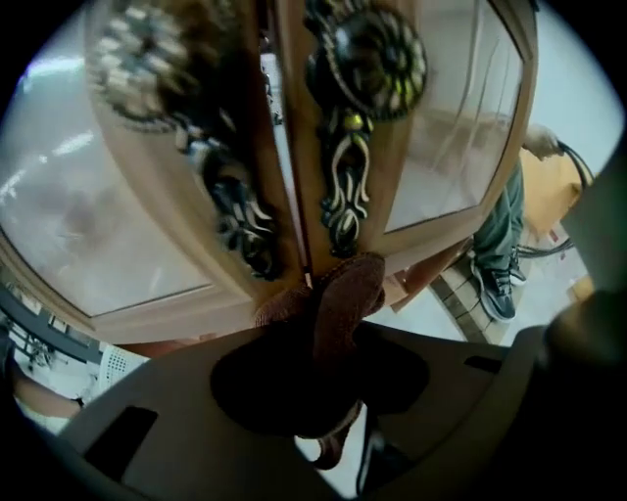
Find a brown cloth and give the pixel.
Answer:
(342, 298)

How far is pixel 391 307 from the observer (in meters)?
0.45

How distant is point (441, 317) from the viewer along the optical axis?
42.6 cm

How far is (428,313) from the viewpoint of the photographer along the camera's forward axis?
0.44 m

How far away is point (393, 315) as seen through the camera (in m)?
0.44

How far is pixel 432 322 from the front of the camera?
1.385 feet
